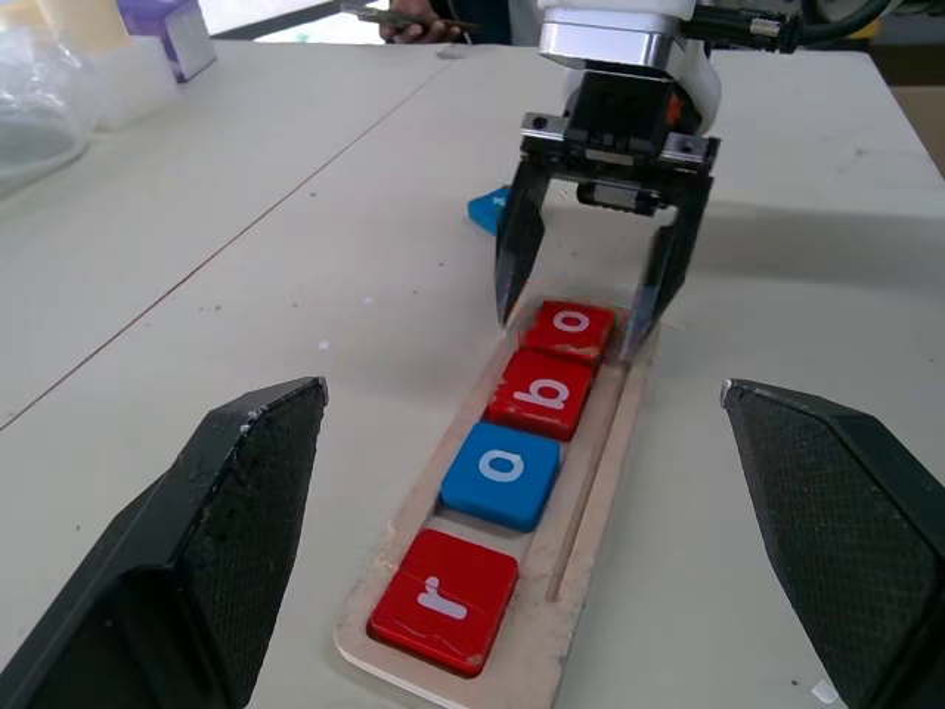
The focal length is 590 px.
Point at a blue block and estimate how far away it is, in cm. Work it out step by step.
Position in the image: (499, 479)
Edges: (456, 457), (549, 491)
Apparent size = √((549 - 456)² + (491 - 457)²) = 99 px
Real size ≈ 3.2 cm
Distance = focal length · real size / apparent size = 590 · 3.2 / 99 = 19.1 cm
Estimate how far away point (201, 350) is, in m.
0.259
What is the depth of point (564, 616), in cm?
15.8
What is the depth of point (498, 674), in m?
0.148
